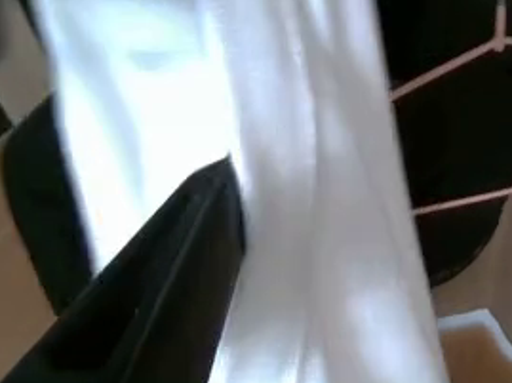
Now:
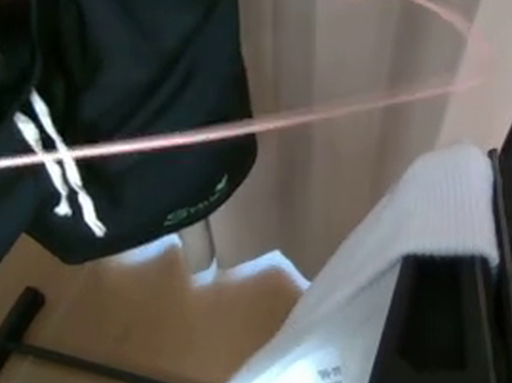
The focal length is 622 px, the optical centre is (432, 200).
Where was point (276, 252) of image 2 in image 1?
[484, 317]
